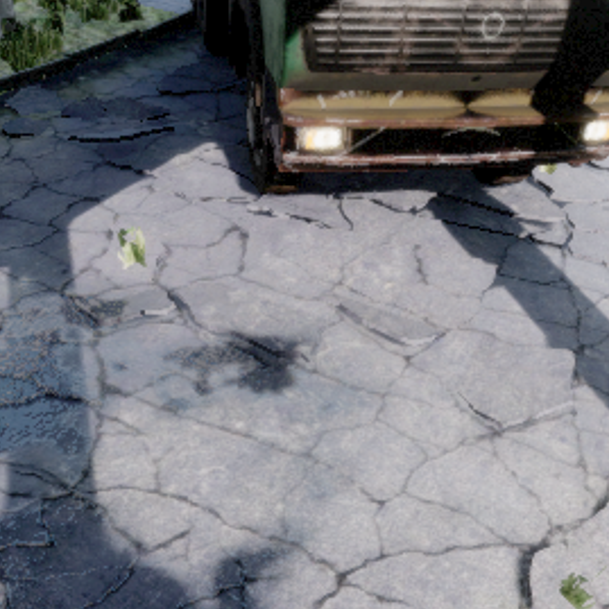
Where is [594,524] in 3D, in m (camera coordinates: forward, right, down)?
(4.09, 1.71, 1.31)

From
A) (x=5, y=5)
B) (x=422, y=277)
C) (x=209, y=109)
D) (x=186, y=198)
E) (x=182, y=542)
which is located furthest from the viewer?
(x=5, y=5)

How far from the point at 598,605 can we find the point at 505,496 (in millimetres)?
845

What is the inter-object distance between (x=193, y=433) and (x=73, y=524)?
0.96 meters

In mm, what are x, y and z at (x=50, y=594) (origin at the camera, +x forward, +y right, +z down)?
(3563, -1306, 1499)

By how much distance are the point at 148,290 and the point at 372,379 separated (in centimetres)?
200

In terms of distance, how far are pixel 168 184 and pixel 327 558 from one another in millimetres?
4622

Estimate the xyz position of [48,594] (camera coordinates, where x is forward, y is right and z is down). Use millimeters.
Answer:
(3563, -1317, 1499)

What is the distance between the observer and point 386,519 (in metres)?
4.08

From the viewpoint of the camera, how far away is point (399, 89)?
5.70 meters

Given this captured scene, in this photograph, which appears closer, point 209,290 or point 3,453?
point 3,453

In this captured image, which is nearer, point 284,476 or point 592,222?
point 284,476

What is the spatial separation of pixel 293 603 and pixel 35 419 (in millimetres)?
2124

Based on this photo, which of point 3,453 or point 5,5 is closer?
point 3,453

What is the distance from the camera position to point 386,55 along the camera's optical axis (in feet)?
17.6

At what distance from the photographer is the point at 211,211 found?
708 centimetres

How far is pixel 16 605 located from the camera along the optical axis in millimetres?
3499

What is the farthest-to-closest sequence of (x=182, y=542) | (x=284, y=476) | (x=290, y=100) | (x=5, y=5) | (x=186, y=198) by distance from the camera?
(x=5, y=5) → (x=186, y=198) → (x=290, y=100) → (x=284, y=476) → (x=182, y=542)

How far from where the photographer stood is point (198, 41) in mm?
11382

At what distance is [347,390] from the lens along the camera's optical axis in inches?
198

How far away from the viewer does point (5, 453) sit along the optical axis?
14.3ft

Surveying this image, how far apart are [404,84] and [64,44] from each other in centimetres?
694

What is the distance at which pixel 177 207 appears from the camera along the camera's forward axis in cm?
712
